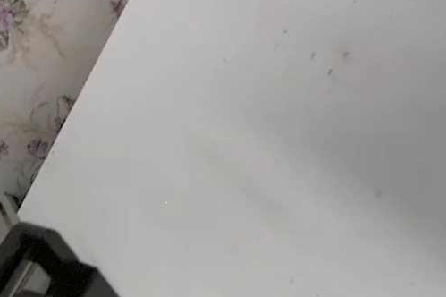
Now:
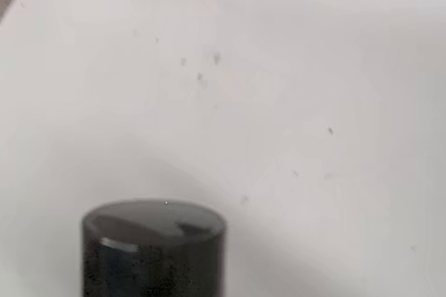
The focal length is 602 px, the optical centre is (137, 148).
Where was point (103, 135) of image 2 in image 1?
[241, 122]
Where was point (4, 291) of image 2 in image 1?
[163, 258]
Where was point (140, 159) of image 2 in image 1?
[279, 147]
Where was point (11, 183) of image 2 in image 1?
[157, 162]
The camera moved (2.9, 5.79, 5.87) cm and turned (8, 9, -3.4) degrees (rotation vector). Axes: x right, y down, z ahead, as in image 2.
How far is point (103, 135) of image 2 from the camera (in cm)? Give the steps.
In image 1: (241, 122)
Lens distortion: small
Without the rotation = (241, 122) rotated by (-8, -9, 3.4) degrees = (144, 210)
Shift in y = 210 - 135 = 75 px
Pixels from centre = 210 - 148 = 62 px
Depth = (focal length * move down - pixels from centre * move ahead) / shift = (602 * 5.79 - 62 * 5.87) / 75 = (3485.58 - 363.94) / 75 = 3121.64 / 75 = 41.6 cm
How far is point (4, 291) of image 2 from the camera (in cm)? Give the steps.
In image 1: (163, 258)
Lens distortion: small, but non-square pixels can throw off triangulation
Depth by eye ~ 41.2 cm
